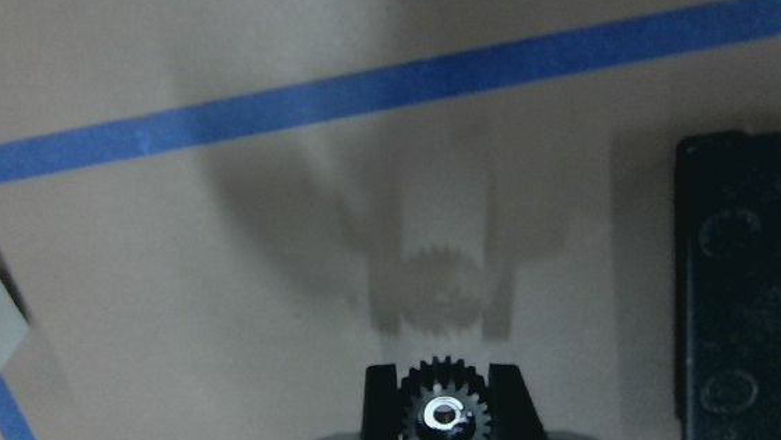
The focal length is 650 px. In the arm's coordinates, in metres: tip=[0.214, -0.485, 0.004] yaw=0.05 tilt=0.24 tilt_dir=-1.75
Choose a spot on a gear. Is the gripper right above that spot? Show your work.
Gear: pixel (446, 415)
Going straight down, the gripper lands at: (442, 405)
Offset right in the image ≈ 0.001 m
Offset up in the image ≈ 0.005 m
Image right, in the arm's axes = (cos(yaw), sin(yaw)) = (cos(0.05), sin(0.05)) = (0.999, 0.050)
Image up, in the arm's axes = (-sin(yaw), cos(yaw)) = (-0.050, 0.999)
Move = offset right × image right + offset up × image up = 0.001 × (0.999, 0.050) + 0.005 × (-0.050, 0.999) = (0.001, 0.005) m
New position = tip + move = (0.214, -0.485) + (0.001, 0.005) = (0.215, -0.480) m
Distance to move = √(0.001² + 0.005²) = 0.005 m
Lined up (within 0.02 m)? 0.005 < 0.02, so yes
